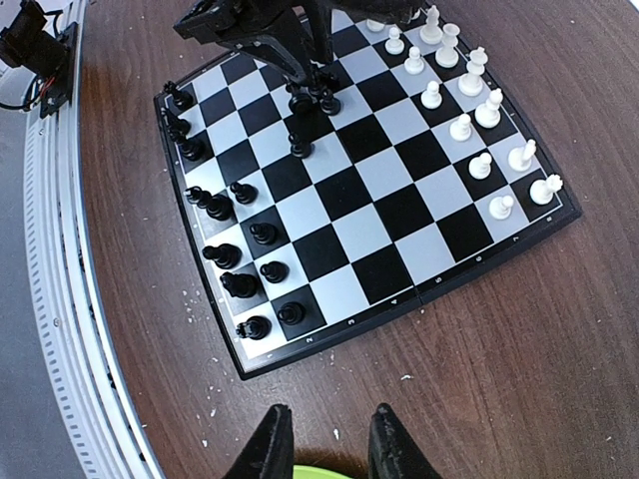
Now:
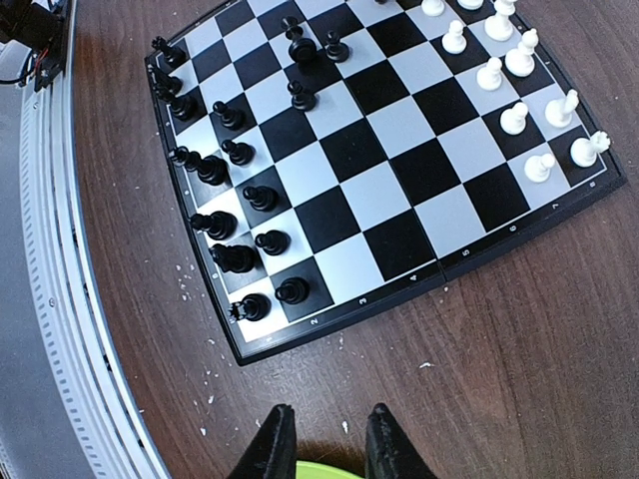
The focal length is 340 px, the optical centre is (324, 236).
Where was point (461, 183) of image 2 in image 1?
[435, 221]
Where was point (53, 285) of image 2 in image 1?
[57, 307]
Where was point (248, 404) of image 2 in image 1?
[248, 416]
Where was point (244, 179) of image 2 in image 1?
[248, 216]
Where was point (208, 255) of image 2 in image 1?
[215, 282]
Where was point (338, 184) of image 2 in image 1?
[330, 222]
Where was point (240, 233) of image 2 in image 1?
[244, 263]
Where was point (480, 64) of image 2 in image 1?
[453, 118]
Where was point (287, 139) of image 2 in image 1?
[286, 182]
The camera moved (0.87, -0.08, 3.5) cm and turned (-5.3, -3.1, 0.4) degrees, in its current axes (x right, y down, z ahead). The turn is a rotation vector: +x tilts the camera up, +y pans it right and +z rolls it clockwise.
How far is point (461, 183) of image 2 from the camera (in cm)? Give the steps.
Same point in image 1: (435, 221)
Lens distortion: too large to triangulate
Depth ≈ 18.2 cm
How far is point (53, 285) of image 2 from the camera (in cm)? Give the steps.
Same point in image 1: (57, 307)
Lens distortion: too large to triangulate
Depth ≈ 28.3 cm
